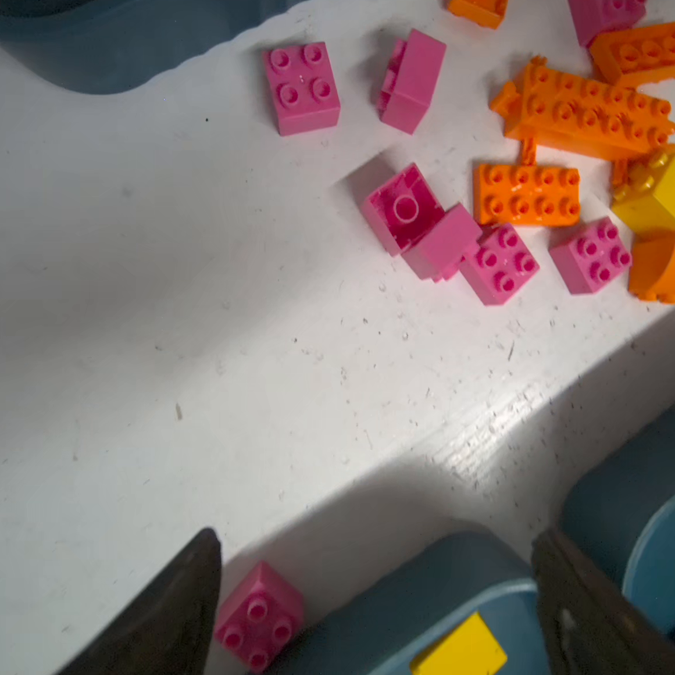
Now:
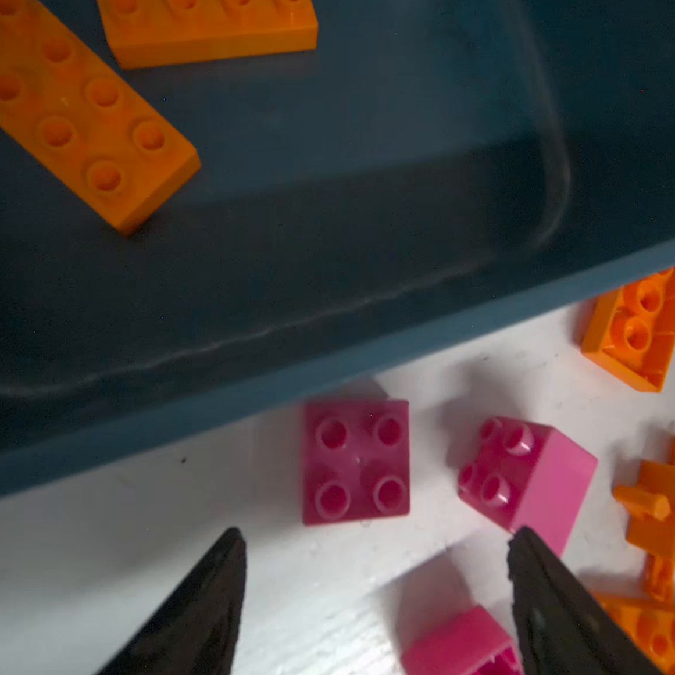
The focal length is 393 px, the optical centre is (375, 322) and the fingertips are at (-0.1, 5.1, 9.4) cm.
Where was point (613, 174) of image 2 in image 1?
out of view
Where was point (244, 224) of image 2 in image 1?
out of view
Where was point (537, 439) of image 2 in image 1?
[405, 42]
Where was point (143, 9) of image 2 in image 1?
out of view
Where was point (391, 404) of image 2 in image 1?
[315, 43]
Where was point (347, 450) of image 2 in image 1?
[291, 68]
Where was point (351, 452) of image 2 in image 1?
[294, 70]
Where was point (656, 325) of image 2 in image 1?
out of view
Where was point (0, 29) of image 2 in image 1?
out of view
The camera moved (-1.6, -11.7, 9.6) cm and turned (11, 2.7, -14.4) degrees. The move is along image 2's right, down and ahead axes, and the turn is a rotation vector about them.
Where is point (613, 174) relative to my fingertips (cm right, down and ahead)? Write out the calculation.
Match in image 1: out of view, so can't triangulate
Depth by eye ≈ 13.9 cm
Right of the camera ≈ 8.4 cm
Down from the camera ≈ -4.9 cm
Offset = (right, down, depth) - fingertips = (8.4, -4.9, 13.9) - (-0.1, 5.1, 9.4) = (8.5, -10.0, 4.5) cm
Between the fingers? no
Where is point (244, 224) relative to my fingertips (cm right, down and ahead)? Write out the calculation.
Match in image 1: out of view, so can't triangulate
Depth by eye ≈ 12.7 cm
Right of the camera ≈ -4.2 cm
Down from the camera ≈ -3.0 cm
Offset = (right, down, depth) - fingertips = (-4.2, -3.0, 12.7) - (-0.1, 5.1, 9.4) = (-4.1, -8.1, 3.3) cm
Between the fingers? no
